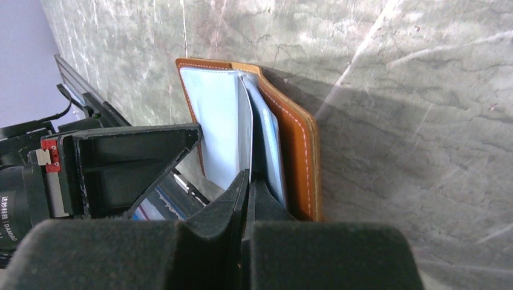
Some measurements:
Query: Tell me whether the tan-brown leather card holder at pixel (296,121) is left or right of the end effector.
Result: right
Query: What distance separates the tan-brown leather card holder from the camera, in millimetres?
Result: 108 mm
